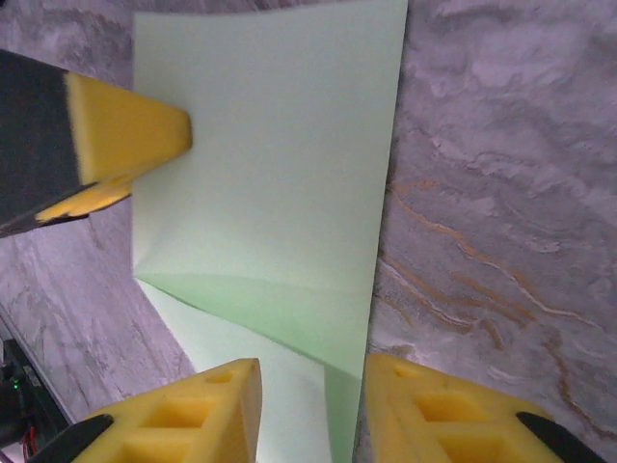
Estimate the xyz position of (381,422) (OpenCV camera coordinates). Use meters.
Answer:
(0.015, 0.040, 0.079)

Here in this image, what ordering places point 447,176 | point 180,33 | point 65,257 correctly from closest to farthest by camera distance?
point 447,176 → point 180,33 → point 65,257

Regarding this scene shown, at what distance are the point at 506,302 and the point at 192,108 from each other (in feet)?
0.48

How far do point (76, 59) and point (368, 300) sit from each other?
11.33 inches

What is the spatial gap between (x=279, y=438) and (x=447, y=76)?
0.484 ft

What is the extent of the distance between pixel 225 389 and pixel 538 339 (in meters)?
0.08

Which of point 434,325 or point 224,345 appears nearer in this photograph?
point 434,325

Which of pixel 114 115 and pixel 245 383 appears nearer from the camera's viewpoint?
pixel 245 383

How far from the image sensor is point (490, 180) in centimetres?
9.8

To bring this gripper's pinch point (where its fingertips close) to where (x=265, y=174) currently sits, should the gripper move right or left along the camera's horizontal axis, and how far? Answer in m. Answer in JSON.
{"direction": "left", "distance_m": 0.018}

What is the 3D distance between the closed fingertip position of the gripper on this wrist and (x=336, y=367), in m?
0.04

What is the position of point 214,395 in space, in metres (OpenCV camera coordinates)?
(-0.018, 0.031, 0.071)

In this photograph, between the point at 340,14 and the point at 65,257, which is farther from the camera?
the point at 65,257

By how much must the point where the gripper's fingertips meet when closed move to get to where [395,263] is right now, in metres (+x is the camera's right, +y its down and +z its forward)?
(0.026, -0.025, 0.024)

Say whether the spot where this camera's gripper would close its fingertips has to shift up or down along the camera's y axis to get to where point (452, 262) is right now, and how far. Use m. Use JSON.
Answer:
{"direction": "up", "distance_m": 0.027}

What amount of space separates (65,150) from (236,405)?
0.327ft

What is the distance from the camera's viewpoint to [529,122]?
0.300 feet

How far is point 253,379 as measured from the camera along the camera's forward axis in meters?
0.08

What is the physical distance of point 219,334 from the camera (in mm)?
178

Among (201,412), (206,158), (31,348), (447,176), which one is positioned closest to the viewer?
(201,412)

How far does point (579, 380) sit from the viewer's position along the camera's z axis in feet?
0.29

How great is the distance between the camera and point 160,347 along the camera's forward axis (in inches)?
8.60

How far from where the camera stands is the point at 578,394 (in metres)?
0.09

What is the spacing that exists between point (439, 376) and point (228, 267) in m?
0.11

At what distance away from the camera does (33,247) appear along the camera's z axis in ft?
1.25

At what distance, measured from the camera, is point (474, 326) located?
4.05 inches

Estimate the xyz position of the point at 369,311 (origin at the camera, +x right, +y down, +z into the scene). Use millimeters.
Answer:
(20, 26, 125)
